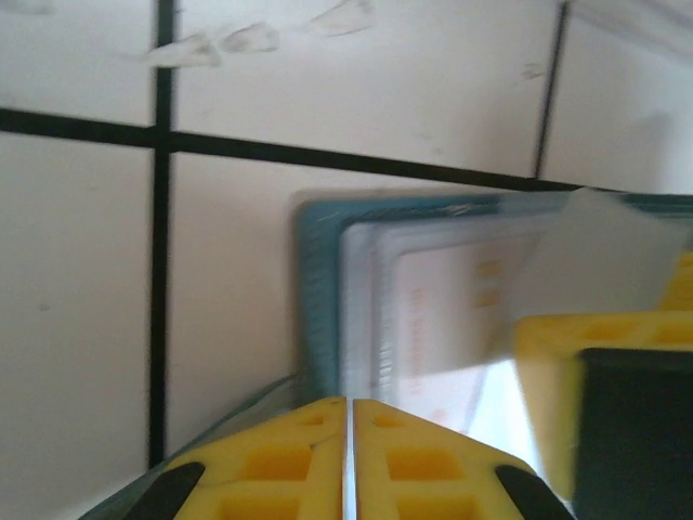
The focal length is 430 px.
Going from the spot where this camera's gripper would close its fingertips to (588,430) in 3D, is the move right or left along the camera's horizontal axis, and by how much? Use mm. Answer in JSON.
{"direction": "right", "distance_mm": 42}

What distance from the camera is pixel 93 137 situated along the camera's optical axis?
7.5 centimetres

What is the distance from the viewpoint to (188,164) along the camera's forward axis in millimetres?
82

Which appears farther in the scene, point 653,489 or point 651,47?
point 651,47

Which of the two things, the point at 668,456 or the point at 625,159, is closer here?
the point at 668,456

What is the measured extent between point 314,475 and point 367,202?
0.061 meters

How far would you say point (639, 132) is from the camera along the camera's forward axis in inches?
5.49

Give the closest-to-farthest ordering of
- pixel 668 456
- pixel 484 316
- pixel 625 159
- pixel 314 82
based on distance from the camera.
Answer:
pixel 668 456 < pixel 314 82 < pixel 484 316 < pixel 625 159

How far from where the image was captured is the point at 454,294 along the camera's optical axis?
11.1 centimetres

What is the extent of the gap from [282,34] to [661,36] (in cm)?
12.5

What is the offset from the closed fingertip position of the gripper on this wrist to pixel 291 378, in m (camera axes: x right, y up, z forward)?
(-0.014, 0.007, 0.008)

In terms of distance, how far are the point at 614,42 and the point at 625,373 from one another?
0.353ft

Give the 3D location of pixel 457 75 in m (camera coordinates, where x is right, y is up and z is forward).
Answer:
(0.028, 0.046, 0.105)

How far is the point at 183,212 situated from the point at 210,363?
0.107ft

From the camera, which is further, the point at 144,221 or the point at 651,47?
the point at 651,47

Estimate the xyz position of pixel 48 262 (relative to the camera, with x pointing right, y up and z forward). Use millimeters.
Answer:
(-53, 0, 75)

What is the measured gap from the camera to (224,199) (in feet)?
0.284

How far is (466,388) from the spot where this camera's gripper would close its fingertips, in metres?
0.041

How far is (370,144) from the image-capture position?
9.8cm

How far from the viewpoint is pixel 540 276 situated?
0.397ft

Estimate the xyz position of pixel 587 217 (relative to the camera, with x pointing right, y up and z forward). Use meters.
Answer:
(0.073, 0.014, 0.128)

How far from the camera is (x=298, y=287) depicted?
0.320ft

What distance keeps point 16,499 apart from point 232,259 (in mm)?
61

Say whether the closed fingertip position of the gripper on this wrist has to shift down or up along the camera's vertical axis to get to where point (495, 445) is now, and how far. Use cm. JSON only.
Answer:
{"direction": "down", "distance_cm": 2.2}

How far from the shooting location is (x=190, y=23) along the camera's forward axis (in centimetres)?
7.8

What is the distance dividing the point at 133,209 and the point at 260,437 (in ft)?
0.155

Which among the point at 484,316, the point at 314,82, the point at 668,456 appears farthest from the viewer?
the point at 484,316
